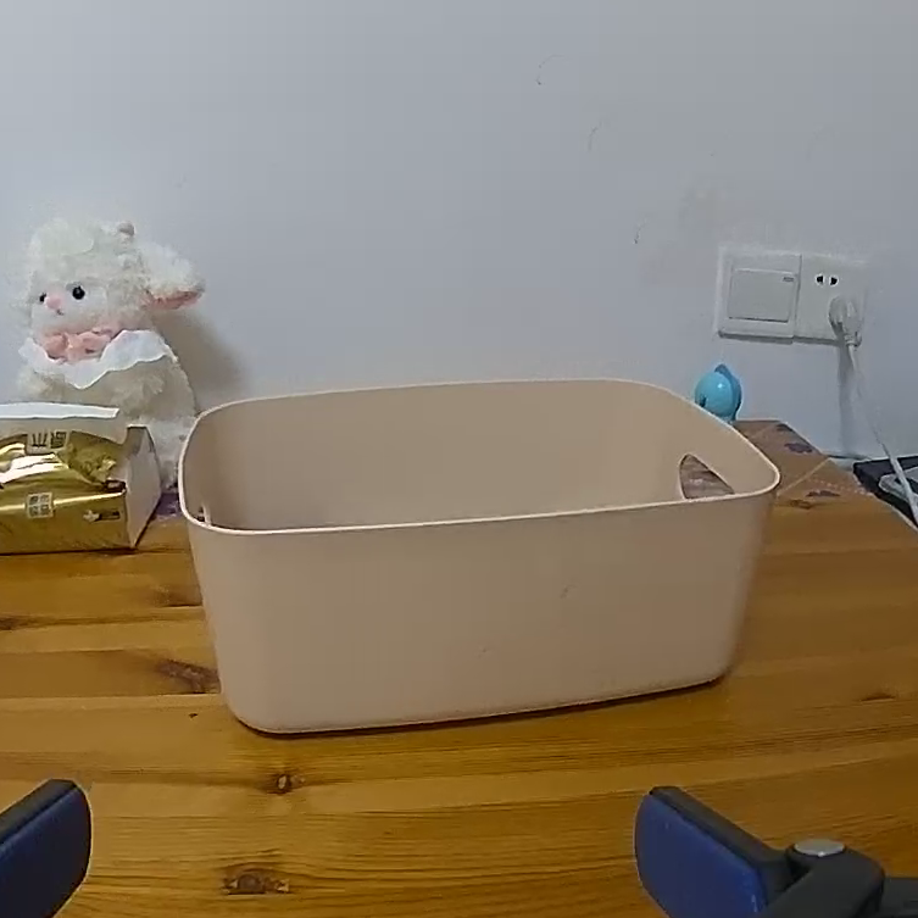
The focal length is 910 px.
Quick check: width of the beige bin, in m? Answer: around 0.266 m
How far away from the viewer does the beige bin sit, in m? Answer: around 0.386 m
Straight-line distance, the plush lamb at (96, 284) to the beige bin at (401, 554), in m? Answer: around 0.442 m
